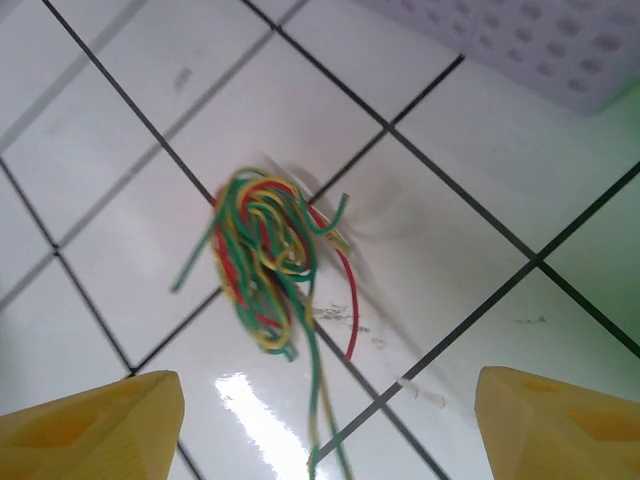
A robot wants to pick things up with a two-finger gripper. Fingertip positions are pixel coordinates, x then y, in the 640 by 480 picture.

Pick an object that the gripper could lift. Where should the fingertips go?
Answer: [[237, 334], [302, 178]]

